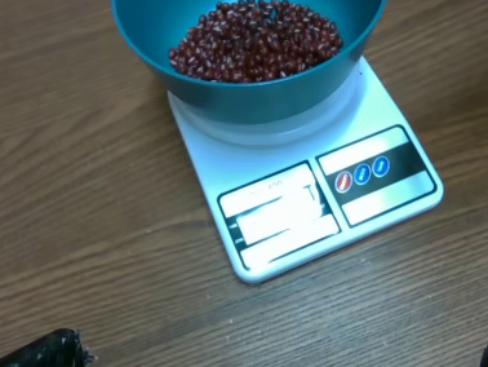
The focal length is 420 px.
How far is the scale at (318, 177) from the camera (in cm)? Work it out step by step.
Physical size ≈ 15.1 cm
Opposite edges: (204, 192), (399, 110)
Size in the image = √((399 - 204)² + (192 - 110)²) = 212 px
Depth = focal length × physical size / size in the image = 420 × 15.1 / 212 = 29.9 cm
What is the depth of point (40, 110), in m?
0.348
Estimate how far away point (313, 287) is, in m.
0.277
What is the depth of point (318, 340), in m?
0.263
